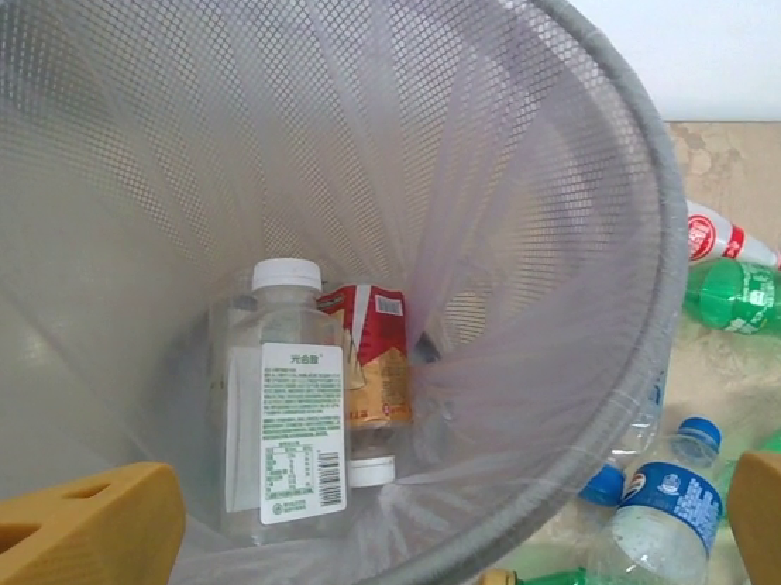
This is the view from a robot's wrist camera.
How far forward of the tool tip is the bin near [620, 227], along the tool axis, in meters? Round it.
Approx. 0.11 m.
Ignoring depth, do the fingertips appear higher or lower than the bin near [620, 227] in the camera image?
Lower.
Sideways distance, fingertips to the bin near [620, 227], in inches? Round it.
2 in to the right.
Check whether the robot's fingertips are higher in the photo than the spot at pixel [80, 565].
Yes.
